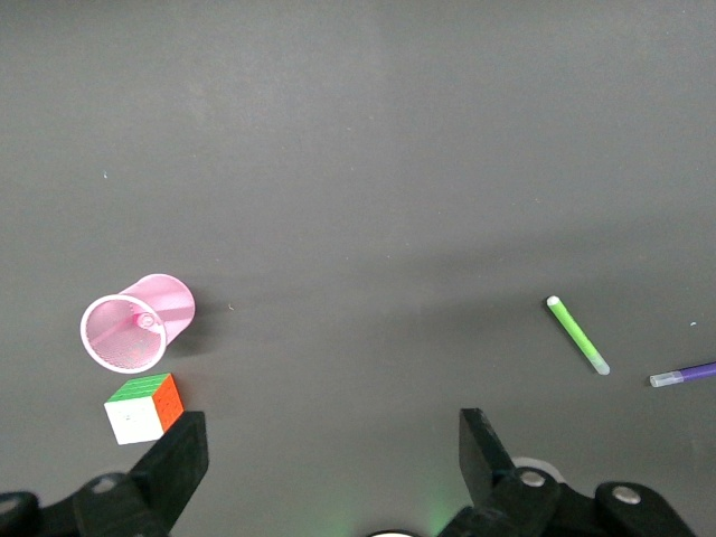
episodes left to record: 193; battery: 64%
Let me check the distance from point <260, 316> to the small colour cube seen at <144, 407>. (in centimeters)
17.3 cm
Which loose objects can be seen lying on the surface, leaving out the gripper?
There is a pink cup-like container, a multicoloured cube, a green marker and a purple marker.
I want to know how far the small colour cube seen at <144, 407> is from the camera. (in centimeters)
51.7 cm
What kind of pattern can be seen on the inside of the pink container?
The inside of the pink container has a fine mesh or dotted pattern.
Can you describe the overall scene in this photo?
A few small, colourful objects are spread out on a plain grey surface, with the pink container and the cube on the left and two markers on the right. Black gripper parts reach in from the bottom edge, and most of the surface is empty.
depth from camera for point <40, 150>
(in centimeters)
49.6 cm
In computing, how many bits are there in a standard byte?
A standard byte is made up of eight bits.
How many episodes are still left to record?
There are 193 episodes left to record.
How far does the camera sit from point <260, 316>, in centimeters?
55.1 cm
